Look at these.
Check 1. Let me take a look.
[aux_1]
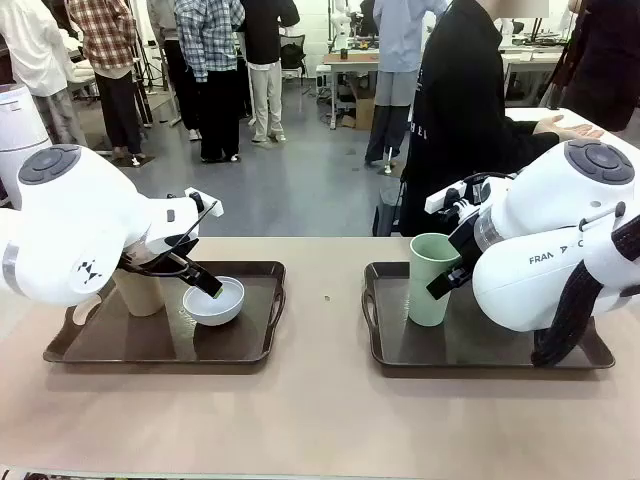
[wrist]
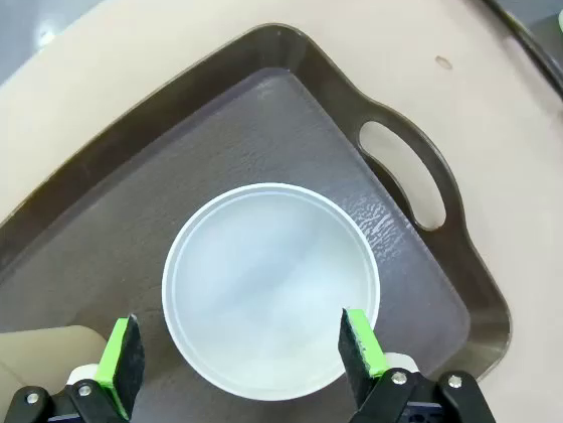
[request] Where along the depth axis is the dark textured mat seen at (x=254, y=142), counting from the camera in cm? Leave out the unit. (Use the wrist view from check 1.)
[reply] 25.1
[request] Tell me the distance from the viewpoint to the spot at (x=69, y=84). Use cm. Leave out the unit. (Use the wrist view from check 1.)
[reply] 26.7
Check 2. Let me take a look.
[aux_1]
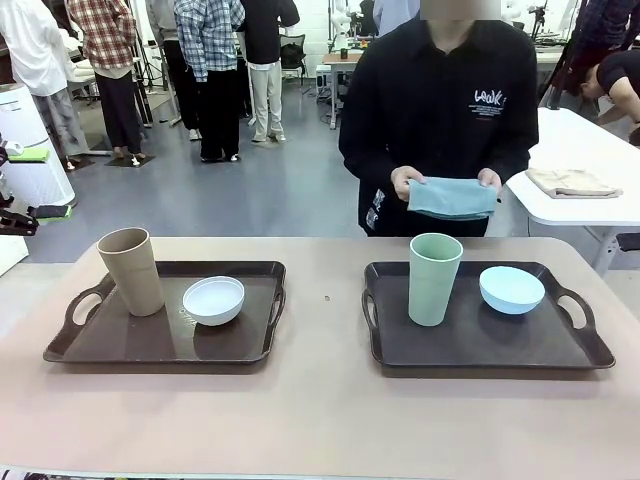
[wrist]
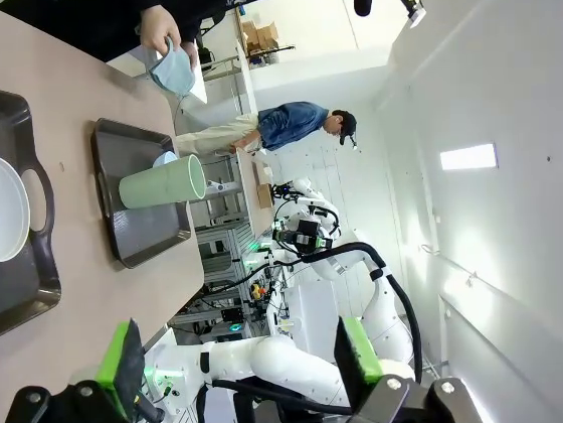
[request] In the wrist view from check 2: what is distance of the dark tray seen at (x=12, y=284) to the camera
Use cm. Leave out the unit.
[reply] 35.6
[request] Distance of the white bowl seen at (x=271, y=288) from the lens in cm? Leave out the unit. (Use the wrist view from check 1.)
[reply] 22.9
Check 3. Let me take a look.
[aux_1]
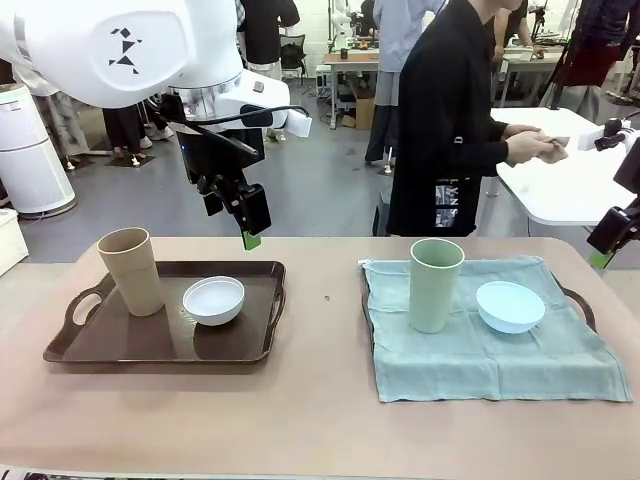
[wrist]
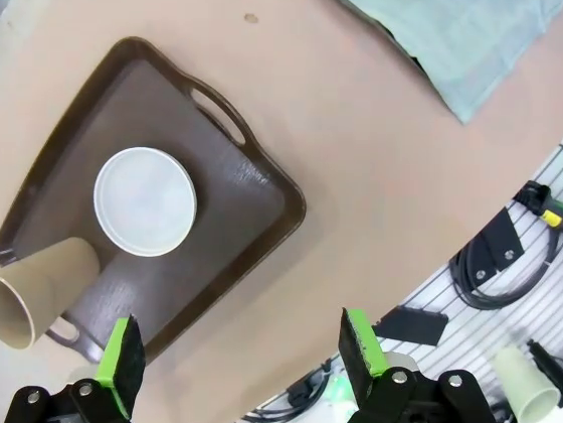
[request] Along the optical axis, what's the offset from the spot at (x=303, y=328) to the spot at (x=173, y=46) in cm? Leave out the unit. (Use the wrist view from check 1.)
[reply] 4.7
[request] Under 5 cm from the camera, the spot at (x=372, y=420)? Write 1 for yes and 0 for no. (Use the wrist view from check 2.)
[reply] 0
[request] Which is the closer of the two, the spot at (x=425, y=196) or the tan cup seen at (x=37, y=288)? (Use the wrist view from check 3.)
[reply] tan cup seen at (x=37, y=288)
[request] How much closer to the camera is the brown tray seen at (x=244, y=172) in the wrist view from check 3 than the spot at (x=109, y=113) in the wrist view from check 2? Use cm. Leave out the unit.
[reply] 28.8
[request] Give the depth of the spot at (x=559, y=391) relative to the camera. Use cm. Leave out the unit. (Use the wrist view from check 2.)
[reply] 175.7
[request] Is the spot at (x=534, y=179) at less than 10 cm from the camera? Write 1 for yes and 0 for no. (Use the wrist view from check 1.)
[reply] 0
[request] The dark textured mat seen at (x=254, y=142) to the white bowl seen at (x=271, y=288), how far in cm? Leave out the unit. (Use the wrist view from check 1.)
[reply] 10.0
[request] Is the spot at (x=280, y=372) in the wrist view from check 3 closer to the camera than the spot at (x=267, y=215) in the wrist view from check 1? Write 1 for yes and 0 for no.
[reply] 0
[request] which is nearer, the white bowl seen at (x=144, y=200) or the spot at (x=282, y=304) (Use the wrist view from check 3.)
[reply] white bowl seen at (x=144, y=200)
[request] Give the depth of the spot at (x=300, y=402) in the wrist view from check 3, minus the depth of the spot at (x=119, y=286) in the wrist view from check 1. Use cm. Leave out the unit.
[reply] 35.7
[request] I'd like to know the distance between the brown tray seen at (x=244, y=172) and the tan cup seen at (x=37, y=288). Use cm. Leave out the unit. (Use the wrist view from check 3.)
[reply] 25.0
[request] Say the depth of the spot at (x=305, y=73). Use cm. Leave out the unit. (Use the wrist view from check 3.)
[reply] 37.0
